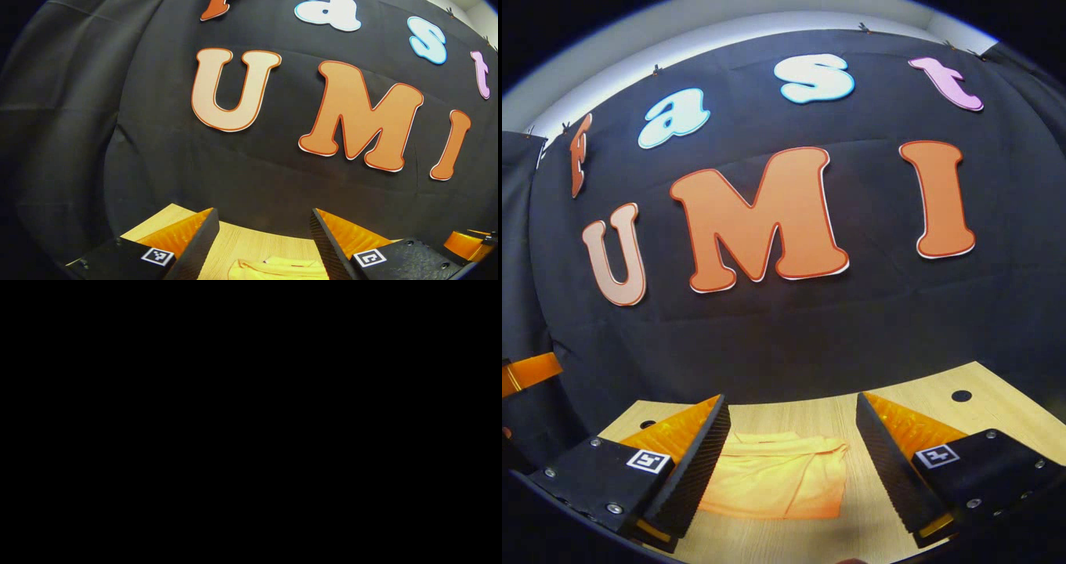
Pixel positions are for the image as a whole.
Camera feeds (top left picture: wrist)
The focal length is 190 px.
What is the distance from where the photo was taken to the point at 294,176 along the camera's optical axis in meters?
0.507

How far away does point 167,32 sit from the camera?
0.556 meters

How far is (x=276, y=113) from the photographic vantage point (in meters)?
0.514

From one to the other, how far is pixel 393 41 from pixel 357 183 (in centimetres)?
53.5

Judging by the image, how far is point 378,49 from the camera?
391 mm

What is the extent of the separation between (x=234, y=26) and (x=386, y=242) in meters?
0.717

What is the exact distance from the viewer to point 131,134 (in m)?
0.597

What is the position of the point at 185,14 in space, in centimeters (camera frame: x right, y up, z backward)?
(-28.6, 58.7, -55.7)

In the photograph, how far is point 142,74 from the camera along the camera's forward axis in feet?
1.853

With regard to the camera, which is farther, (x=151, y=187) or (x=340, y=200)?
(x=151, y=187)

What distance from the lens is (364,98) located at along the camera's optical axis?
424 mm

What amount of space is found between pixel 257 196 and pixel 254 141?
19.9 centimetres

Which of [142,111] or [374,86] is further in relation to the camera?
[142,111]

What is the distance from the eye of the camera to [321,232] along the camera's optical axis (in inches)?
4.01

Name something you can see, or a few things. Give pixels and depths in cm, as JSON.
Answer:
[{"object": "small square black-and-white marker tag", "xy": [157, 255], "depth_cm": 6.3}]

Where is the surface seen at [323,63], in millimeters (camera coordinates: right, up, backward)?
(211, 254, -458)

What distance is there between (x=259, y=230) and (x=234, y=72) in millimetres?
625
